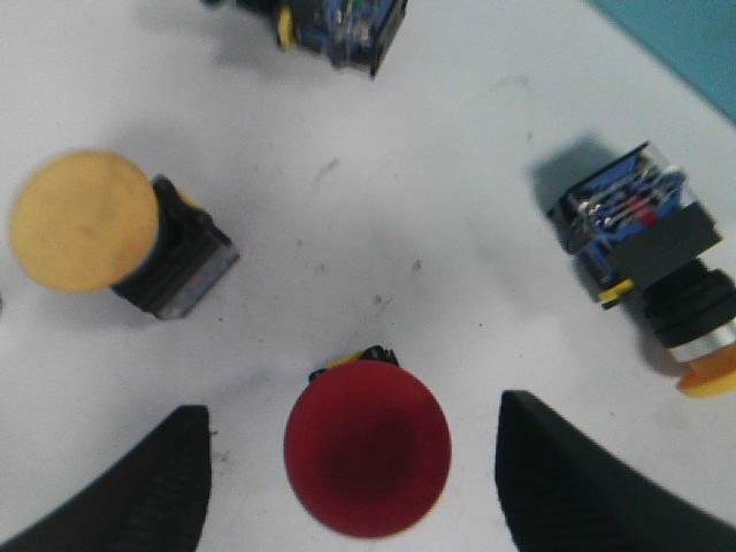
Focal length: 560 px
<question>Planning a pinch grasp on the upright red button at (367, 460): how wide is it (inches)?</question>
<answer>1.5 inches.</answer>
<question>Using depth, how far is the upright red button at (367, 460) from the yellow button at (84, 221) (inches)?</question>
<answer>3.5 inches.</answer>
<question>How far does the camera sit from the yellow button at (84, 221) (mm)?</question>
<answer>141 millimetres.</answer>
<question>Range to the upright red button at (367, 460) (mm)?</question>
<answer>128 millimetres.</answer>
